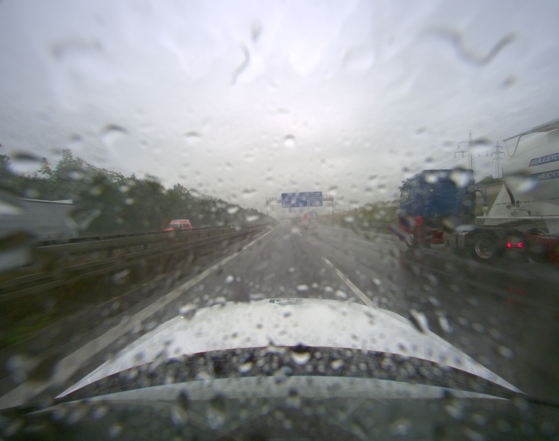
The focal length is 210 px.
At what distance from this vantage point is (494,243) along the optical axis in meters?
6.31

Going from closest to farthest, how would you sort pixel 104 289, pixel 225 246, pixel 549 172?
1. pixel 104 289
2. pixel 549 172
3. pixel 225 246

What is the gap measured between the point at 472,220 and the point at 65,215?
27164 mm

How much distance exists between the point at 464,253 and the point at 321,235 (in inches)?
2332

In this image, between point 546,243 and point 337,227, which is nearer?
point 546,243

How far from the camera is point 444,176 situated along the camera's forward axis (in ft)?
28.9

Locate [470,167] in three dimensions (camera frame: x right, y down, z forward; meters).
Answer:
(7.89, -2.18, 8.84)

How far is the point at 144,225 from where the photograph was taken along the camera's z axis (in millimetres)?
41643

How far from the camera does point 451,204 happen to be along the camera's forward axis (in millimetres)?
8710

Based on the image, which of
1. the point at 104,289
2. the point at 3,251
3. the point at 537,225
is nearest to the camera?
the point at 3,251

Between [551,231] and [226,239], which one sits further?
[226,239]

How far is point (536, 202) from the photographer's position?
230 inches

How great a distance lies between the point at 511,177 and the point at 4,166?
39.5m

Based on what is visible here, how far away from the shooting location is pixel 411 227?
10609 millimetres

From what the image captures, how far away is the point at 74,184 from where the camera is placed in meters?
29.8

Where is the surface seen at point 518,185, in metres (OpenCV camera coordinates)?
(6.86, -0.97, 6.10)

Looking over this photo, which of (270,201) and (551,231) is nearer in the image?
(551,231)

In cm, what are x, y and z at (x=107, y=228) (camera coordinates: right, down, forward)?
(-2865, 151, 3410)

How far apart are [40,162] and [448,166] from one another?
149 feet

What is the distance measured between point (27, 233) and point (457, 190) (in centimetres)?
2606

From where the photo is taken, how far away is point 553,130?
4949 mm

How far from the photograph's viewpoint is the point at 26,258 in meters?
3.43

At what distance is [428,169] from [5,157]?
1694 inches
